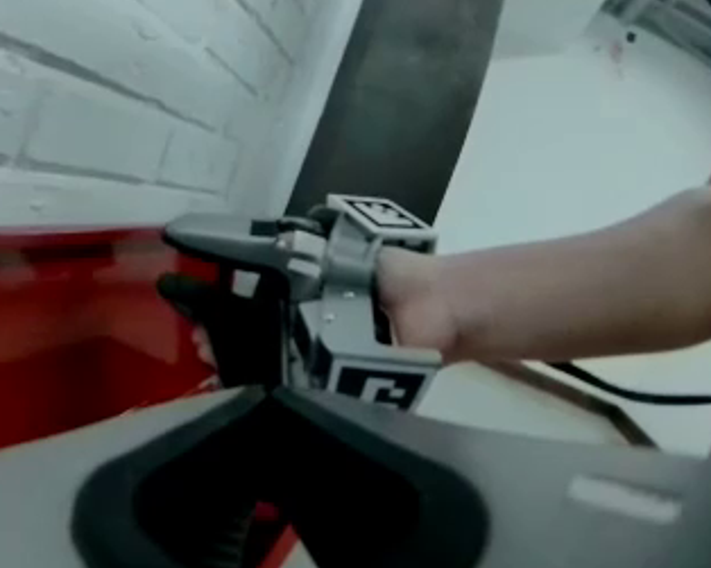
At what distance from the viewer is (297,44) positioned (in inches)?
14.08

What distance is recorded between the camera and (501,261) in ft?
0.656

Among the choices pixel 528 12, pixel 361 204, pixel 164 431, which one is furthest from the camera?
pixel 528 12

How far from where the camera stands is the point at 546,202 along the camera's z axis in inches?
111.78

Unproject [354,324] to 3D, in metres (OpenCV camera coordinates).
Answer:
(0.000, 0.021, 0.177)

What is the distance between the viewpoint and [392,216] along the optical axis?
0.256 metres

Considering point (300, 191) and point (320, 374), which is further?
point (300, 191)

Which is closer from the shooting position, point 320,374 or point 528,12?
point 320,374

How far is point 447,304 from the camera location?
7.82 inches

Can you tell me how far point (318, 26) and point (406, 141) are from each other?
194 millimetres

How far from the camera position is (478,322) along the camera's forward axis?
0.645ft

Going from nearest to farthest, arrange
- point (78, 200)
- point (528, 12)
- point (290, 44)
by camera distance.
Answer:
point (78, 200), point (290, 44), point (528, 12)

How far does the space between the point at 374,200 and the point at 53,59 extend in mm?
251

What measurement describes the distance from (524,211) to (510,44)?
4.725 ft

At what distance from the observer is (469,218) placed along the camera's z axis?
9.560 ft

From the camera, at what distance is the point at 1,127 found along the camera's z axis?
0.103 m

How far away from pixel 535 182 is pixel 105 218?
10.574ft

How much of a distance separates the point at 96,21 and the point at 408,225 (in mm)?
247

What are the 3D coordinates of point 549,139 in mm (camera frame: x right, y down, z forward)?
(1702, -1137, 2748)

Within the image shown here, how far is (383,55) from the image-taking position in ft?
1.383

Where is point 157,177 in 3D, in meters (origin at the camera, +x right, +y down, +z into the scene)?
(-0.165, -0.089, 0.245)

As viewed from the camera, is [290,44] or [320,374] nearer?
[320,374]

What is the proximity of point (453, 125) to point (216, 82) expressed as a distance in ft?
1.013
